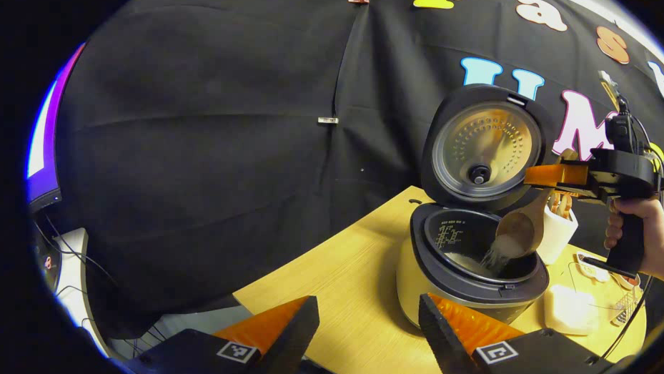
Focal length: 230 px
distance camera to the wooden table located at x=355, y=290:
38.2 centimetres
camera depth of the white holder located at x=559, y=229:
35.5 centimetres
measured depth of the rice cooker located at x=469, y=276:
21.8 centimetres
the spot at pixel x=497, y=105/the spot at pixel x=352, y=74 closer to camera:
the spot at pixel x=497, y=105
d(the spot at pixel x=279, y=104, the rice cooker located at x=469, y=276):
79.6 centimetres
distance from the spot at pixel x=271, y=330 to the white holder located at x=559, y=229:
66.5 centimetres
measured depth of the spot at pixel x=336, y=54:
83.4 centimetres
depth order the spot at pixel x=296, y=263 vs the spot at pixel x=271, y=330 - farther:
the spot at pixel x=296, y=263
